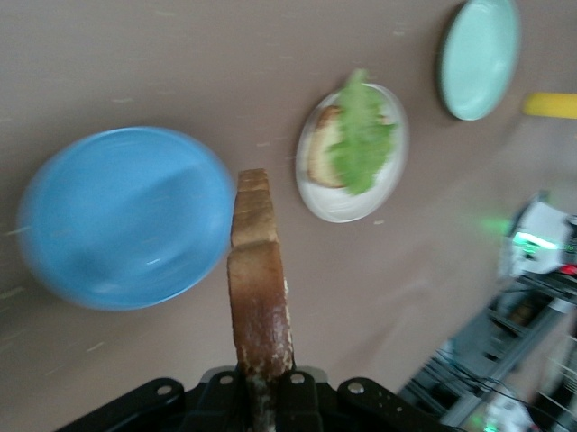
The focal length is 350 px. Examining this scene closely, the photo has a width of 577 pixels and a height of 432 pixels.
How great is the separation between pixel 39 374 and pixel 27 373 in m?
0.01

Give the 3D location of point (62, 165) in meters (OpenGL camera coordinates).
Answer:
(-0.210, 0.051, -0.318)

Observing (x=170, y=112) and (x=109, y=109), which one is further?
(x=170, y=112)

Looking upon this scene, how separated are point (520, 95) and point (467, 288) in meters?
0.47

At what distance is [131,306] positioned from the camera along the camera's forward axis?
39.1 cm

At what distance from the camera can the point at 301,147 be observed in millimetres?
475

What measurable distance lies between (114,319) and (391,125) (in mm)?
454

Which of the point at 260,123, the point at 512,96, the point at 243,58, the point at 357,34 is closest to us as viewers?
the point at 243,58

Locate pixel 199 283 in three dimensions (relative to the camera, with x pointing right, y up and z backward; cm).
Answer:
(-12.0, -8.3, -45.8)

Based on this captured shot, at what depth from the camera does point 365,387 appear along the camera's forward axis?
4.32 inches

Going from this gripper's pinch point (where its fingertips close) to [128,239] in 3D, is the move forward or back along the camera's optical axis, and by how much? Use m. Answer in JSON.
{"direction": "forward", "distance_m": 0.221}

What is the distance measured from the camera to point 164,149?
0.37 metres

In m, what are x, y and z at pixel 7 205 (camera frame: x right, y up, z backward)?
(-0.262, 0.013, -0.320)

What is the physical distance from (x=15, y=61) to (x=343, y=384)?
35.8cm

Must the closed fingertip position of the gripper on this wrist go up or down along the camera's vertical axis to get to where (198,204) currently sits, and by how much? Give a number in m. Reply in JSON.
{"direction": "up", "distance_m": 0.081}

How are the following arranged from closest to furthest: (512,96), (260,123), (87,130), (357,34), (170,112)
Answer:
(87,130)
(170,112)
(260,123)
(357,34)
(512,96)

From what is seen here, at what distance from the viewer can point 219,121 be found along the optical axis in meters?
0.40

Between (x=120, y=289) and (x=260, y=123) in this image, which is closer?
(x=120, y=289)

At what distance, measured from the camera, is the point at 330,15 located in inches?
17.25

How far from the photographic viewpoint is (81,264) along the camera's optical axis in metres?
0.36

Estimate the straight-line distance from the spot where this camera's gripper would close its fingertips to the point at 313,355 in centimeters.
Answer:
51.0

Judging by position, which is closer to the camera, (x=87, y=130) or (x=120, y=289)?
(x=87, y=130)

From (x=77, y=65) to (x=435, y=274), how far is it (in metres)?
0.75

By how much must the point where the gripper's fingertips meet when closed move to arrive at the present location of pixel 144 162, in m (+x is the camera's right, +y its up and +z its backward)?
(-0.144, 0.123, -0.202)

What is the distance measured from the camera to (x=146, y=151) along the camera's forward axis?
36.3 cm

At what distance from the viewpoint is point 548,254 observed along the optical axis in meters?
0.90

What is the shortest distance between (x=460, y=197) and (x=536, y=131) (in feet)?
0.98
